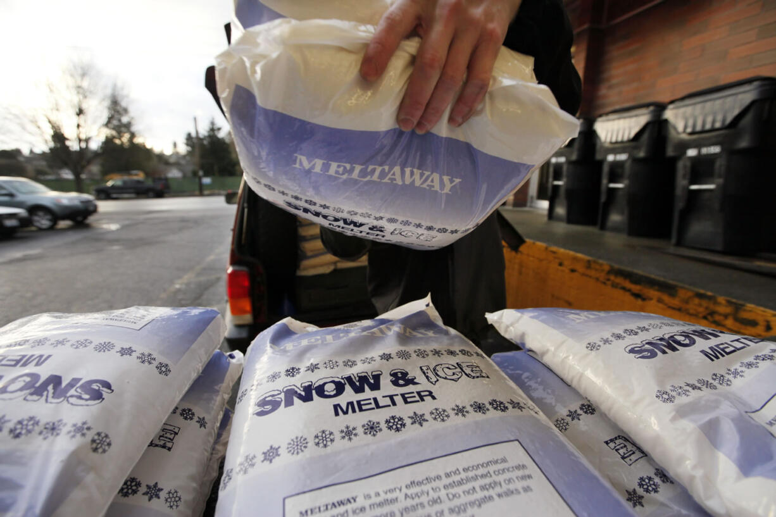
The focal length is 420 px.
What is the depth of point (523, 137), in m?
1.484
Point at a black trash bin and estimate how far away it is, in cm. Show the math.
Location: (634, 171)
Endpoints: (629, 107), (640, 236)
Size in pixels = √((640 - 629)² + (236 - 107)²) = 129 px
True size ≈ 125.1 cm
Distance = focal length × true size / size in pixels = 420 × 125.1 / 129 = 407.3 cm
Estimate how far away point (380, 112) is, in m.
1.375
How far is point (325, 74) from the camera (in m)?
1.328
